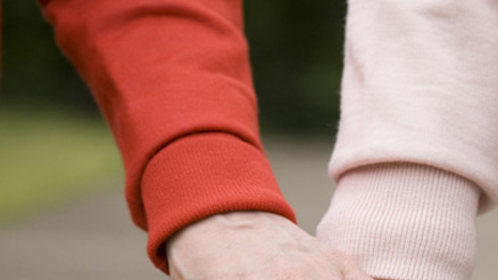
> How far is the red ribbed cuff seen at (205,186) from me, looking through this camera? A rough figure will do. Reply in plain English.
It's 83 centimeters away.
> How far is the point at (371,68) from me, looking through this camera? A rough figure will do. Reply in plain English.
It's 87 centimeters away.
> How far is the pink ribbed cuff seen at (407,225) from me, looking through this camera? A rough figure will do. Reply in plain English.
It's 83 centimeters away.
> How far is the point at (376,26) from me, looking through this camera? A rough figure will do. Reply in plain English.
It's 88 centimeters away.
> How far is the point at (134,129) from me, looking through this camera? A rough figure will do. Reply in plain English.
It's 89 centimeters away.
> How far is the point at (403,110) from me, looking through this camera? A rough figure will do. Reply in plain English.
It's 85 centimeters away.
